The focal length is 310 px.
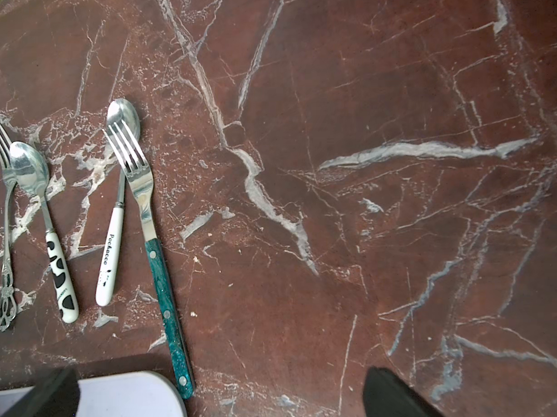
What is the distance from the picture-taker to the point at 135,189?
257mm

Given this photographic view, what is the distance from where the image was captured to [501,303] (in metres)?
0.216

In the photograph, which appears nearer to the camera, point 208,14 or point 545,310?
point 545,310

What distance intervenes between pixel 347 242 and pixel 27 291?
29.7 cm

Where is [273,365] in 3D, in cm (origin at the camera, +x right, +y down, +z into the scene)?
(-0.5, 10.5, 22.2)

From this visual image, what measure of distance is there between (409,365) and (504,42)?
214mm

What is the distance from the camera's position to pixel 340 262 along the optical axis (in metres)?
0.230

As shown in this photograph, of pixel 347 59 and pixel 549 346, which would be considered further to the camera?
pixel 347 59

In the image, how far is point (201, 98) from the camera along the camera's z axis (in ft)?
0.883

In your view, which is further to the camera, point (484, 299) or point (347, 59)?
point (347, 59)

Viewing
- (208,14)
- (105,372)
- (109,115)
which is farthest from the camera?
(208,14)

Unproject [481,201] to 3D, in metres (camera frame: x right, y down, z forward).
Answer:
(0.127, -0.004, 0.228)

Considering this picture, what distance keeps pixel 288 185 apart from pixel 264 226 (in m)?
0.035

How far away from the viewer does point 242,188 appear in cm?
24.9

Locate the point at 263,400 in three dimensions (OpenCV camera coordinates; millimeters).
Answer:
(-12, 127, 218)

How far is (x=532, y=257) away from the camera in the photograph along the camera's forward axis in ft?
0.717

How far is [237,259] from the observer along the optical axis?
0.239 metres

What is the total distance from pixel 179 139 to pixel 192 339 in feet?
0.524

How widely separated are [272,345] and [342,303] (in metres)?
0.057

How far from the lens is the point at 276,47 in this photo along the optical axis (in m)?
0.269

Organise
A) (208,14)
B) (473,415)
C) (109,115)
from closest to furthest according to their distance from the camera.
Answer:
(473,415) < (109,115) < (208,14)

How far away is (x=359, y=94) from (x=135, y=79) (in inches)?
8.14

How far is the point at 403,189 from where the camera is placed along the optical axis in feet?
0.770
